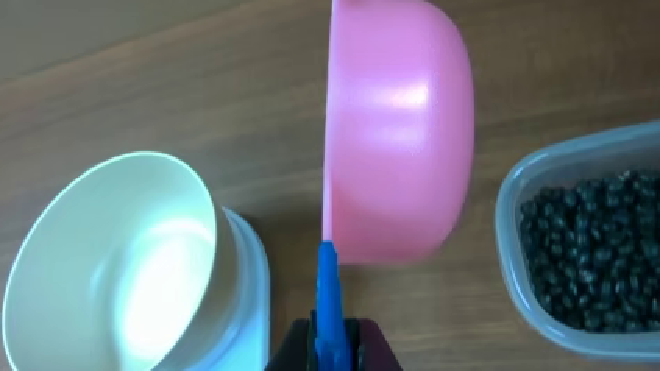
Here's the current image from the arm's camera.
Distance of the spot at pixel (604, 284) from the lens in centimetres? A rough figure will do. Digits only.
27
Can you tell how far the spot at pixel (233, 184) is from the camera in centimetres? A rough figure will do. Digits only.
45
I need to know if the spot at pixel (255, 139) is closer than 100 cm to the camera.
yes
